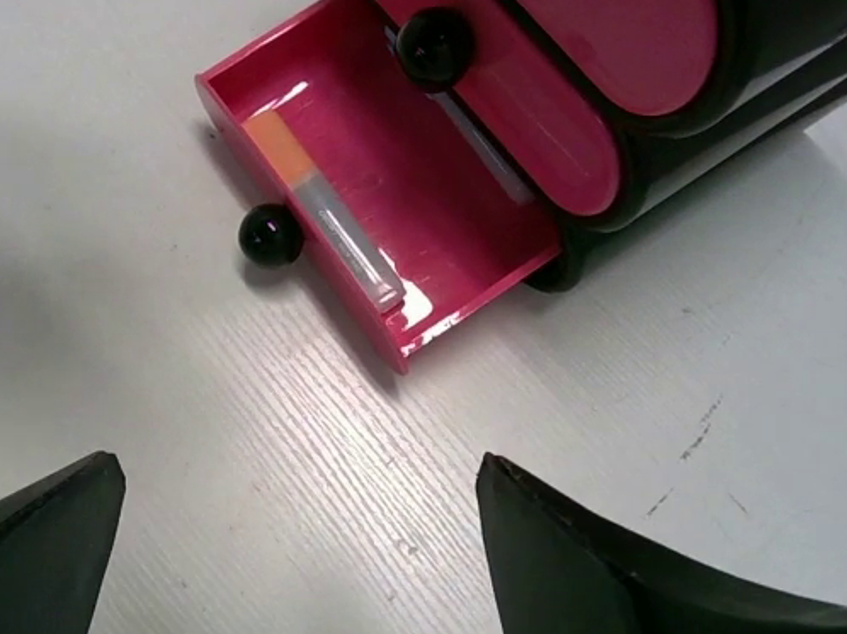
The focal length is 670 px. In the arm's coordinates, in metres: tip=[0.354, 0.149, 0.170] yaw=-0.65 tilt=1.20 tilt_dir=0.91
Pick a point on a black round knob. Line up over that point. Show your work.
Black round knob: pixel (437, 43)
Going straight down, the gripper lands at: (304, 542)
Offset right in the picture ~ 0.048 m
Offset up in the picture ~ 0.175 m
Picture right, in the arm's axes = (cos(yaw), sin(yaw)) = (cos(-0.65), sin(-0.65)) = (0.796, -0.605)
Picture up, in the arm's axes = (-sin(yaw), cos(yaw)) = (0.605, 0.796)
Move = offset right * picture right + offset up * picture up = 0.048 * (0.796, -0.605) + 0.175 * (0.605, 0.796) = (0.144, 0.110) m
Goal = tip + move = (0.354, 0.149) + (0.144, 0.110) = (0.498, 0.259) m
Distance to move = sqrt(0.144**2 + 0.110**2) = 0.181 m
Lined up already (within 0.02 m)? 0.181 >= 0.02, so no
